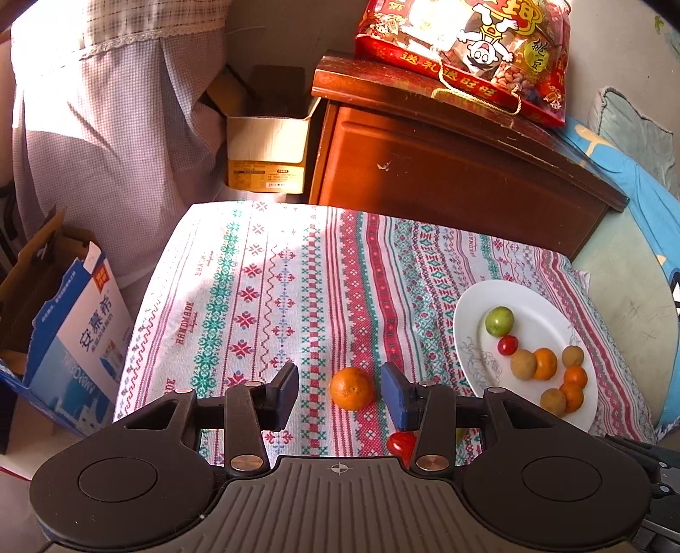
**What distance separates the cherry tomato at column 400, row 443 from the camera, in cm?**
20.0 cm

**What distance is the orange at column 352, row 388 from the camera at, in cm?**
21.2 cm

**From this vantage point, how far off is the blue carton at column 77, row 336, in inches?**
12.7 in

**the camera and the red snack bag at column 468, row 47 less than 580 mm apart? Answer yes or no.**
Yes

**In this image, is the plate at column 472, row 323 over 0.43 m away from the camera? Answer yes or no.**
No

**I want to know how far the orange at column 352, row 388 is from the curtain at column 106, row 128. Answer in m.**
0.435 m

